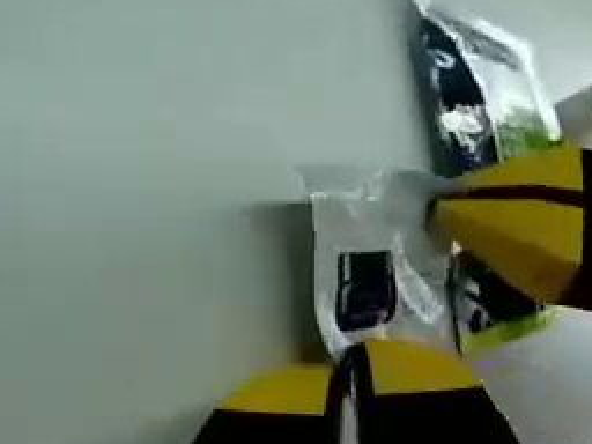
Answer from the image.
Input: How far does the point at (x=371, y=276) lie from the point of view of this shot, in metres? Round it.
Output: 0.13 m
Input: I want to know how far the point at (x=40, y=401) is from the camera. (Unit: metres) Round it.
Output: 0.09 m
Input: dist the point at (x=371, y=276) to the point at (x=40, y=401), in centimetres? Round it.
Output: 9 cm
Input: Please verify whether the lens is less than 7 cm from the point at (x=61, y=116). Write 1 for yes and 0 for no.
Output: 0
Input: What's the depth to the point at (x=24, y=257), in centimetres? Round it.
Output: 10 cm
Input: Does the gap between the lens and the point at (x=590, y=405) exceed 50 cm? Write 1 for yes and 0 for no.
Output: 0
